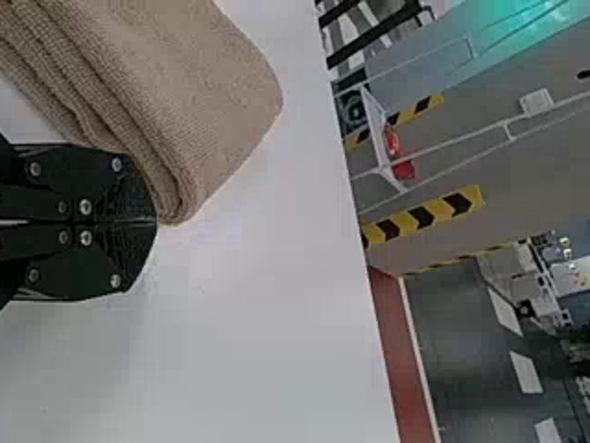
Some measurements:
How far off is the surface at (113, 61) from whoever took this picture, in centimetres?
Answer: 20.9 centimetres
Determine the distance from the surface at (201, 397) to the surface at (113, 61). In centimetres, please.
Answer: 19.0 centimetres
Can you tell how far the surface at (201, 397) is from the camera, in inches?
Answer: 8.8 inches
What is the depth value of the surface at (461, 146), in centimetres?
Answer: 204.9 centimetres
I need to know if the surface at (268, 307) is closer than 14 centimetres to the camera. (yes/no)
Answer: no
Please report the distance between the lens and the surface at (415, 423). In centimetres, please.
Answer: 244.7 centimetres
